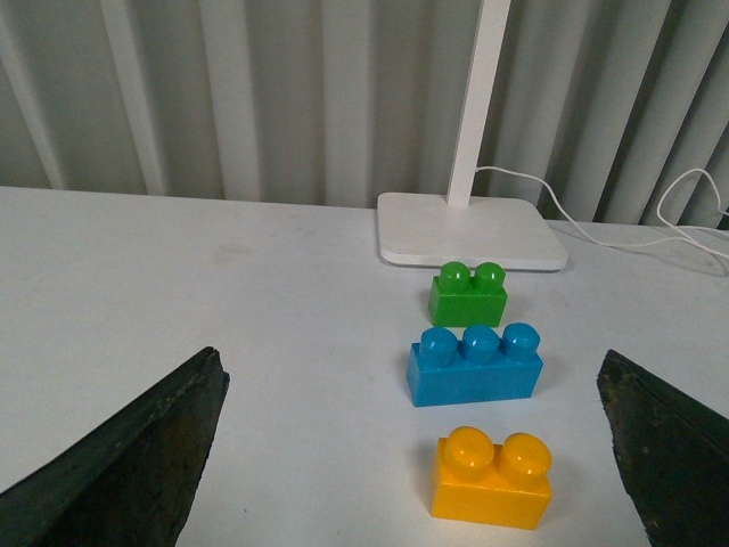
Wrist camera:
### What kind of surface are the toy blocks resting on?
They are resting on a plain white tabletop.

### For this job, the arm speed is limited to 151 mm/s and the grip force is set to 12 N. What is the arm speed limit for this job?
151 mm/s

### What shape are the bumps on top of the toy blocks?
The bumps are rounded knobs with dome-like tops.

### Estimate how far from the lens the yellow block located at 492,480 is. Report lengths in millimeters. Number only.
257

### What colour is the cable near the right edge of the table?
White

